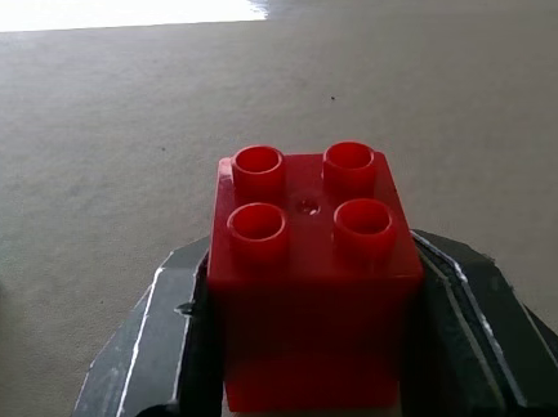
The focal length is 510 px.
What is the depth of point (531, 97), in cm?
16.9
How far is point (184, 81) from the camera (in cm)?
19.6
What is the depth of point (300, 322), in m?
0.075
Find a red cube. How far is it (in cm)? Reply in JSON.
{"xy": [315, 269], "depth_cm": 7.1}
